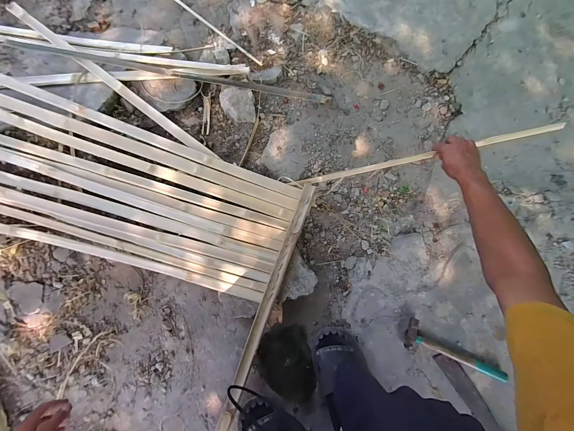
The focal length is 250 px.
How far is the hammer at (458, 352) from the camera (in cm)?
66.6
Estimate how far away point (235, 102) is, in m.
0.75
